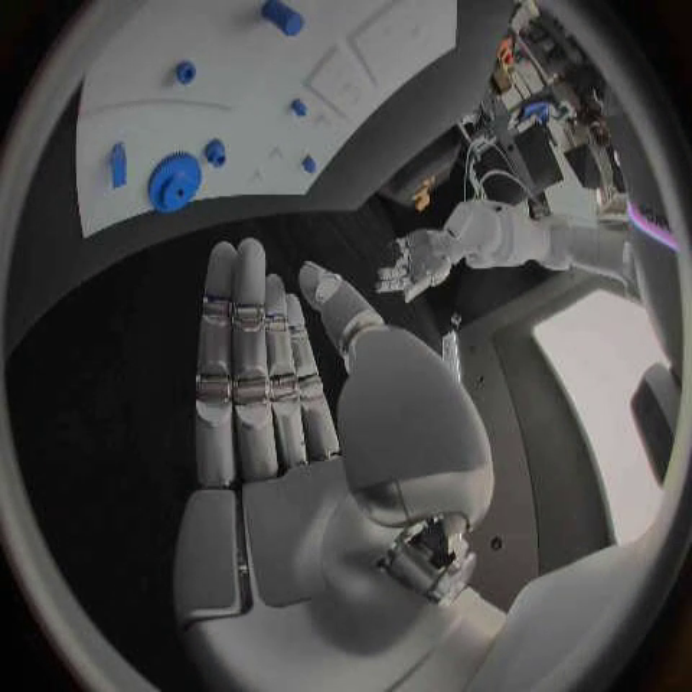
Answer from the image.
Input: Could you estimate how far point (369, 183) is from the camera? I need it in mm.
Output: About 556mm from the camera.
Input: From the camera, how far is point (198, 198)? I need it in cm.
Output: Close to 18.1cm.
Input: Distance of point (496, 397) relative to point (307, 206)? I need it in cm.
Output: I'd say 208.1cm.
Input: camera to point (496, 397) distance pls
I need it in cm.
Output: Point (496, 397) sits about 153.9cm away.
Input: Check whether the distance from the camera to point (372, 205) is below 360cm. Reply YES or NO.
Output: YES
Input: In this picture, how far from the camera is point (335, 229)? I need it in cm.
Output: About 128.6cm from the camera.
